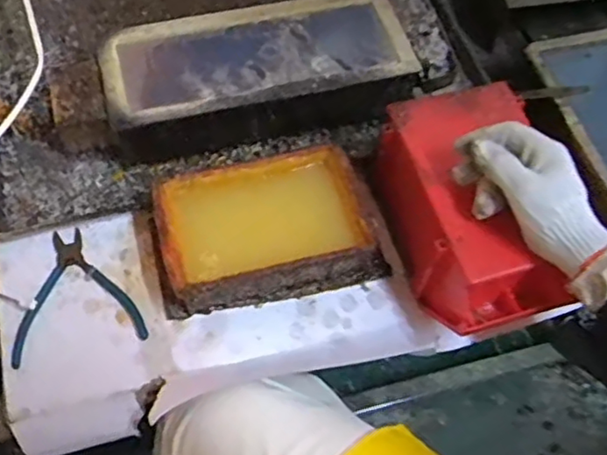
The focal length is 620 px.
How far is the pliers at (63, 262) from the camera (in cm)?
62.7
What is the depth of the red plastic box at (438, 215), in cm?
62.3
